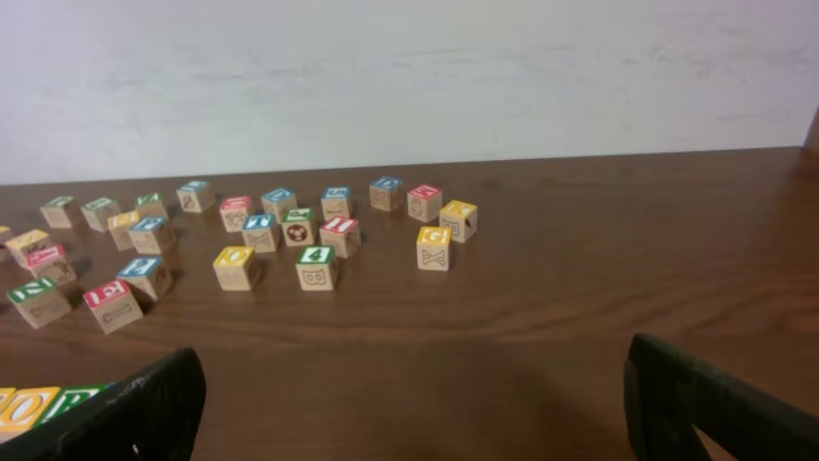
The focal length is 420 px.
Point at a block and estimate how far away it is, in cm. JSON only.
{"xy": [109, 300], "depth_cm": 34.0}
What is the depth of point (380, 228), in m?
0.469
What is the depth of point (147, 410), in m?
0.074
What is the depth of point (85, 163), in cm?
63.0
